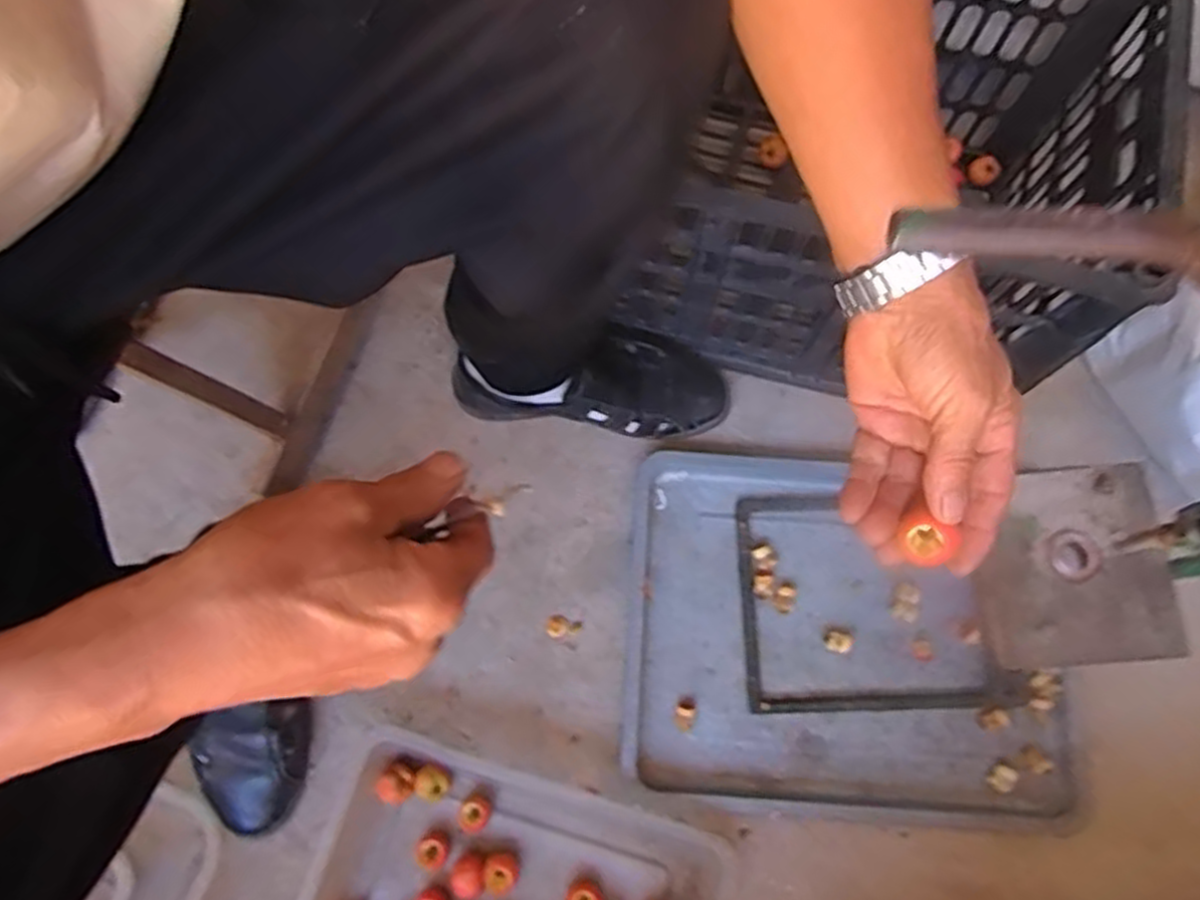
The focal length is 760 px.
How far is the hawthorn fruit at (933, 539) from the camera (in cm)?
38.3
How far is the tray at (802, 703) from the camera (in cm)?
68.1
